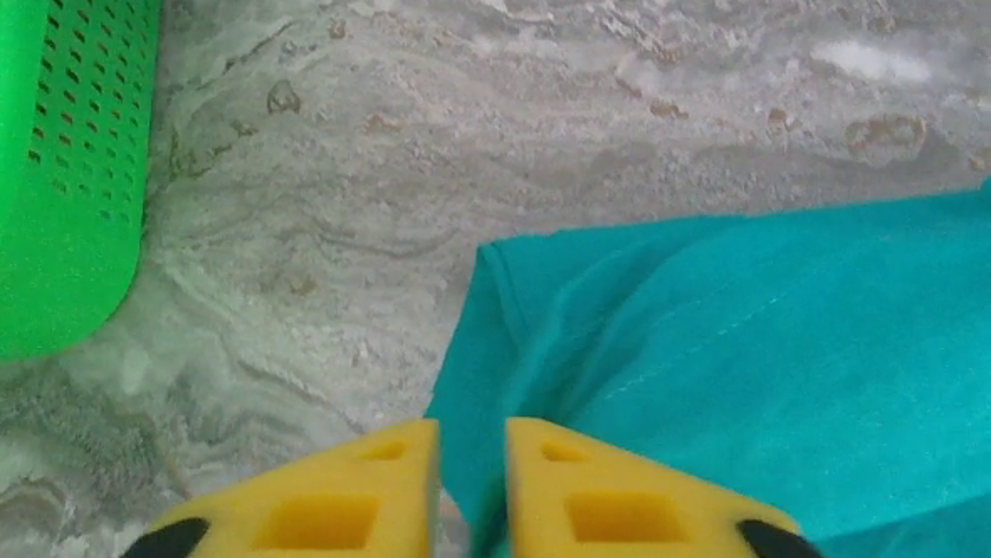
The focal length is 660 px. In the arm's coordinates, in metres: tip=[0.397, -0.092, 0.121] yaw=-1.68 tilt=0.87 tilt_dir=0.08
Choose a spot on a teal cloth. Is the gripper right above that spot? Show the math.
Teal cloth: at (645, 315)
Going straight down, the gripper lands at: (548, 471)
Offset right in the image ≈ 0.031 m
Offset up in the image ≈ 0.044 m
Image right, in the arm's axes = (cos(yaw), sin(yaw)) = (cos(-1.68), sin(-1.68)) = (-0.109, -0.994)
Image up, in the arm's axes = (-sin(yaw), cos(yaw)) = (0.994, -0.109)
Move = offset right · image right + offset up · image up = 0.031 · (-0.109, -0.994) + 0.044 · (0.994, -0.109) = (0.040, -0.036) m
New position = tip + move = (0.397, -0.092) + (0.040, -0.036) = (0.437, -0.128) m
Length of the move = √(0.040² + (-0.036)²) = 0.054 m
Lined up (within 0.02 m)? 0.054 ≥ 0.02, so no
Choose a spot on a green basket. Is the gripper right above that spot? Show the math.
Green basket: at (29, 232)
Going straight down, the gripper lands at: (548, 471)
Offset right in the image ≈ -0.124 m
Offset up in the image ≈ 0.056 m
Image right, in the arm's axes = (cos(yaw), sin(yaw)) = (cos(-1.68), sin(-1.68)) = (-0.109, -0.994)
Image up, in the arm's axes = (-sin(yaw), cos(yaw)) = (0.994, -0.109)
Move = offset right · image right + offset up · image up = -0.124 · (-0.109, -0.994) + 0.056 · (0.994, -0.109) = (0.069, 0.117) m
New position = tip + move = (0.397, -0.092) + (0.069, 0.117) = (0.466, 0.025) m
Length of the move = √(0.069² + 0.117²) = 0.136 m
Lined up (within 0.02 m)? 0.136 ≥ 0.02, so no
